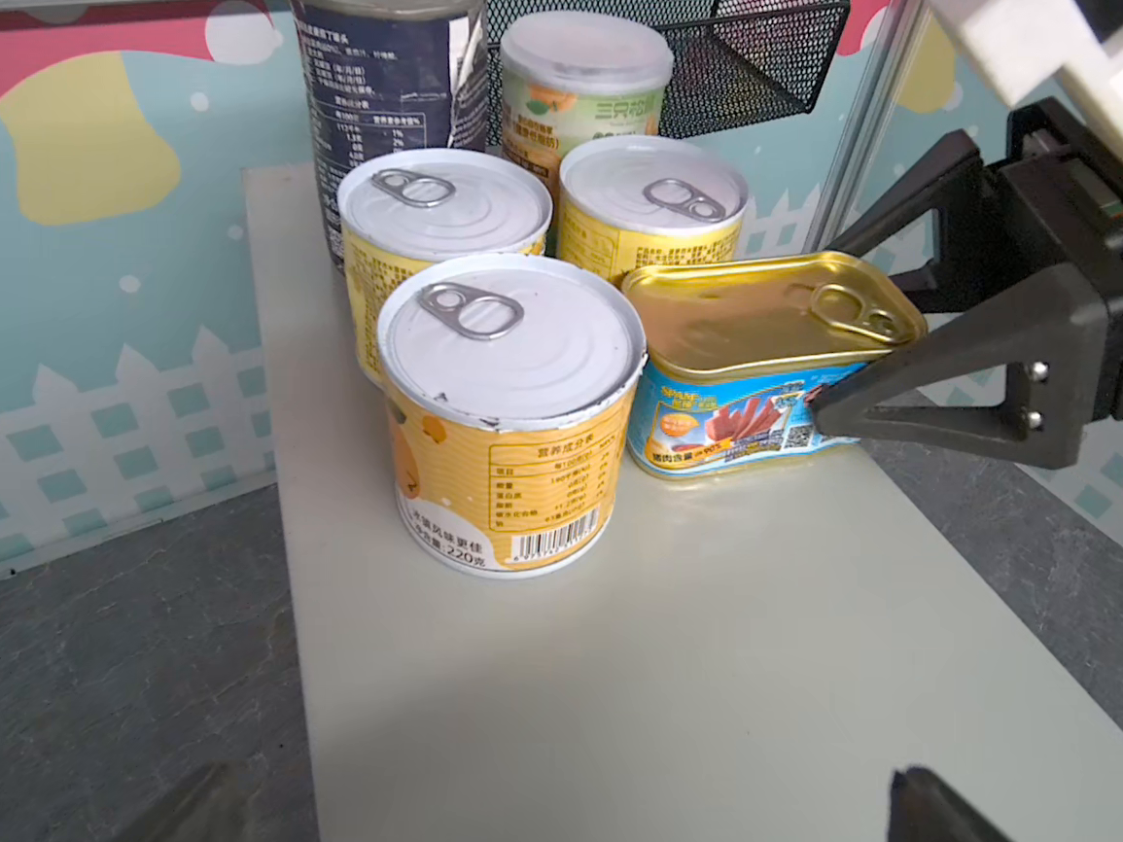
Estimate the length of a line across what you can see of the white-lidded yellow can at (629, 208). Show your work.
True size ≈ 7.2 cm
Edge pixels: (558, 208), (747, 208)
Apparent size = 747 - 558 = 189 px
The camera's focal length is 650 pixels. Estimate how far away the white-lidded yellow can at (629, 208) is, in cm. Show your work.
Distance from the camera = focal length × true size / apparent size = 650 × 7.2 / 189 = 24.8 cm
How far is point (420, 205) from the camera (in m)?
0.229
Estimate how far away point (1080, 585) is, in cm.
66.4
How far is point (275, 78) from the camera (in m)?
0.496
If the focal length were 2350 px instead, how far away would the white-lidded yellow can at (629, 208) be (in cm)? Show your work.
Distance from the camera = focal length × true size / apparent size = 2350 × 7.2 / 189 = 89.5 cm
